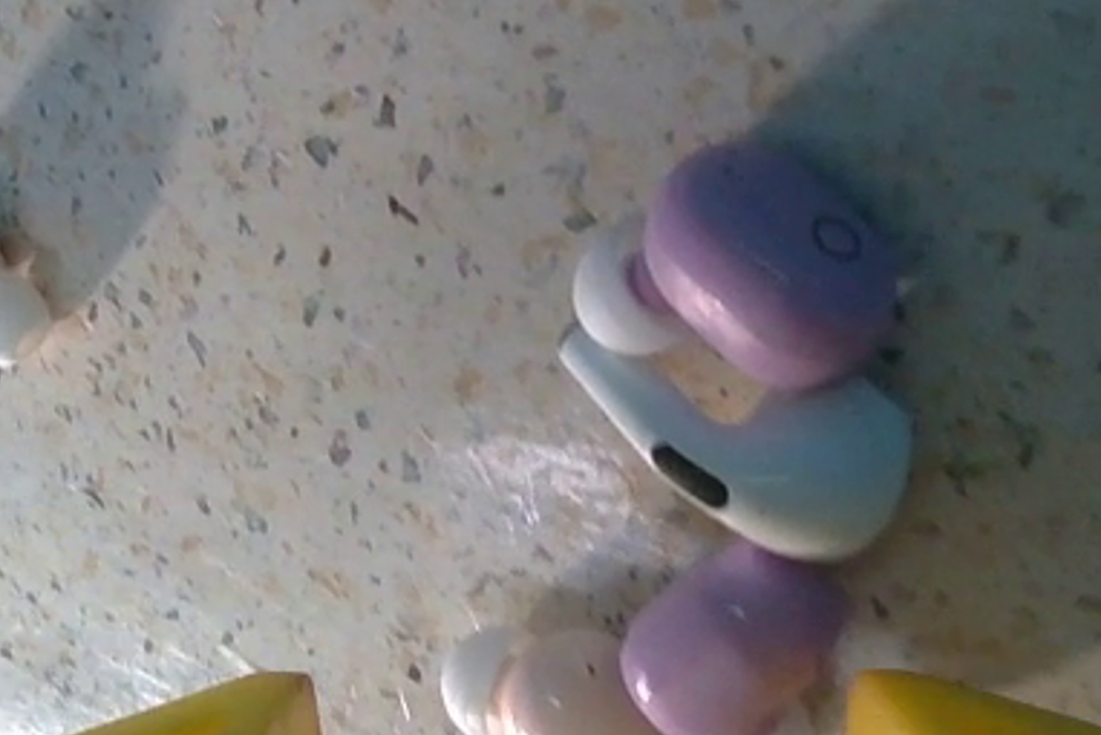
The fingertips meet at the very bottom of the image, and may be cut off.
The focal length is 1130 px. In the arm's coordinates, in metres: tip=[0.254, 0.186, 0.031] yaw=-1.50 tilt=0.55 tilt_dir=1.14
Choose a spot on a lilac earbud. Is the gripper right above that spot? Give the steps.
Lilac earbud: at (753, 257)
Going straight down, the gripper lands at: (630, 676)
Error right in the image ≈ 0.011 m
Error up in the image ≈ 0.038 m
Image right, in the arm's axes = (cos(yaw), sin(yaw)) = (cos(-1.50), sin(-1.50)) = (0.071, -0.997)
Image up, in the arm's axes = (-sin(yaw), cos(yaw)) = (0.997, 0.071)
Move = error right × image right + error up × image up = 0.011 × (0.071, -0.997) + 0.038 × (0.997, 0.071) = (0.039, -0.008) m
Target = tip + move = (0.254, 0.186) + (0.039, -0.008) = (0.293, 0.178) m
Length of the move = √(0.039² + (-0.008)²) = 0.040 m
Lined up (within 0.02 m)? 0.040 ≥ 0.02, so no
